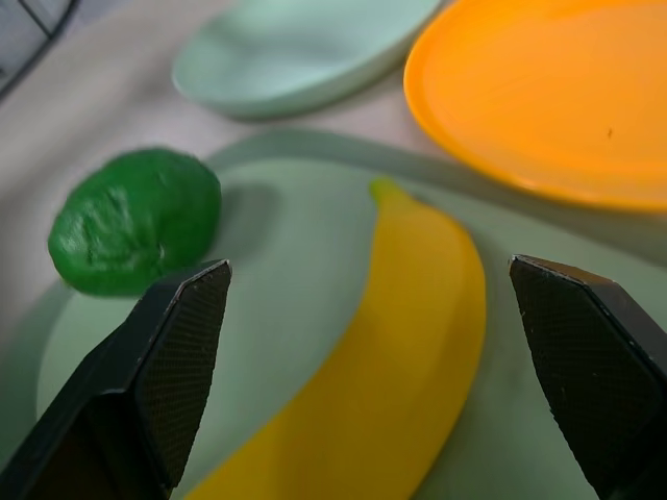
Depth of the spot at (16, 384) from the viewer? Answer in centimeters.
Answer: It's 17.7 centimeters away.
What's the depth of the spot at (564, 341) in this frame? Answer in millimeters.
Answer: It's about 76 millimeters away.
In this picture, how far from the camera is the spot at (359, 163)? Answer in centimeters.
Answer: Estimated at 19.3 centimeters.
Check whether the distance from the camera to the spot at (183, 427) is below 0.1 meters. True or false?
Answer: true
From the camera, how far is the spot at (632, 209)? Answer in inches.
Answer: Its depth is about 5.1 inches.
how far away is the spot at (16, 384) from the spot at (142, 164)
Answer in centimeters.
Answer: Roughly 11.3 centimeters.
